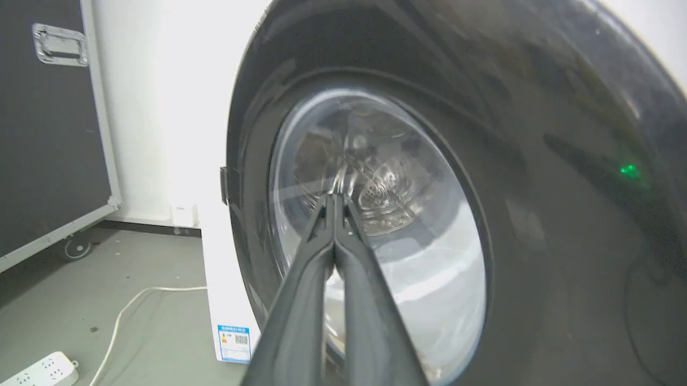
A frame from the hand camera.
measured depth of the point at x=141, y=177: 101.8 cm
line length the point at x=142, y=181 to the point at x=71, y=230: 27.7 cm
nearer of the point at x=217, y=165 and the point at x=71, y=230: the point at x=217, y=165
